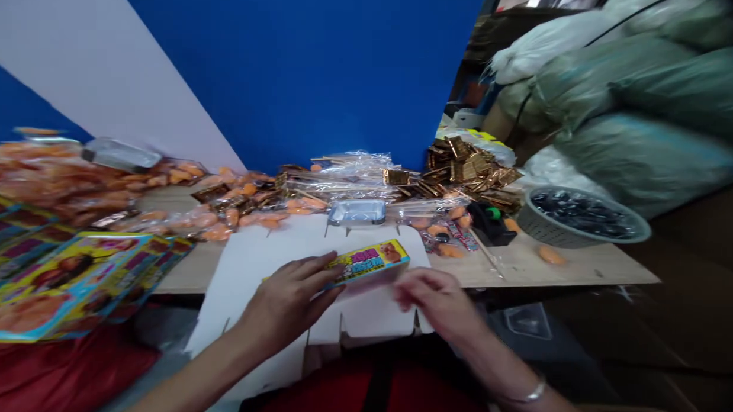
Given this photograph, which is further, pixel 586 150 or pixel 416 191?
pixel 586 150

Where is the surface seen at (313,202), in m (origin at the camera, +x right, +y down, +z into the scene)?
(-0.144, -0.012, 0.516)

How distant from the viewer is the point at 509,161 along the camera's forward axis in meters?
0.736

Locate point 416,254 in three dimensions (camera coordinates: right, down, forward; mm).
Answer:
(111, 145, 414)

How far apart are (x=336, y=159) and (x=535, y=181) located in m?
0.670

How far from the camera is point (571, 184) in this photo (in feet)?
2.424

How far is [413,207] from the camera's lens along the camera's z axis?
0.457 meters

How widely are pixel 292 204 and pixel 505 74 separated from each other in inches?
55.85

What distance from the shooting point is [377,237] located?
0.456 meters

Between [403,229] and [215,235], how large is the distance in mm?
454

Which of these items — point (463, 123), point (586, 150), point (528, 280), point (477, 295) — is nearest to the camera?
point (528, 280)

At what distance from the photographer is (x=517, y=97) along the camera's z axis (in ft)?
3.100

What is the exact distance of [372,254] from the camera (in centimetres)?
27.6

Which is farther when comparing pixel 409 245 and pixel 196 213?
pixel 196 213

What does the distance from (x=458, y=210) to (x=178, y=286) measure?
0.683 m

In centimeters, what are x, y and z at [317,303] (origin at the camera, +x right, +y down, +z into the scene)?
(-5.4, 14.4, 21.3)

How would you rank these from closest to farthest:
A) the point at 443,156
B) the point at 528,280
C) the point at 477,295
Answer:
the point at 528,280 → the point at 443,156 → the point at 477,295

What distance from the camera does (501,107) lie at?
113.2 cm

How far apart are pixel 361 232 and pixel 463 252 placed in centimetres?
25.7

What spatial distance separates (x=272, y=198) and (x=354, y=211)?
0.252 m

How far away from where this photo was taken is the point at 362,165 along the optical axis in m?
0.562

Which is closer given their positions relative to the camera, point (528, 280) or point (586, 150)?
point (528, 280)

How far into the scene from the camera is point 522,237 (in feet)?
1.612
